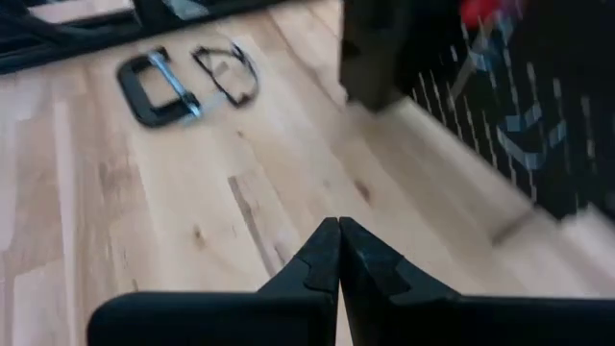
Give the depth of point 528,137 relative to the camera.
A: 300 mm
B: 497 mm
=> A
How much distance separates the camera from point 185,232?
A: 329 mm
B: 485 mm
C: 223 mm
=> A
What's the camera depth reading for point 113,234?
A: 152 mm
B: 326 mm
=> B
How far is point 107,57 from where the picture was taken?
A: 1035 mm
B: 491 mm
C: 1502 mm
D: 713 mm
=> B
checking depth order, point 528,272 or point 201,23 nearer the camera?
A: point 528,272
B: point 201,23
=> A
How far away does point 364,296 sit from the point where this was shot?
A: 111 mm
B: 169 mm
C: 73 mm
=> C
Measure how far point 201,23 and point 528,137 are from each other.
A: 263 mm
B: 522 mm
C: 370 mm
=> B
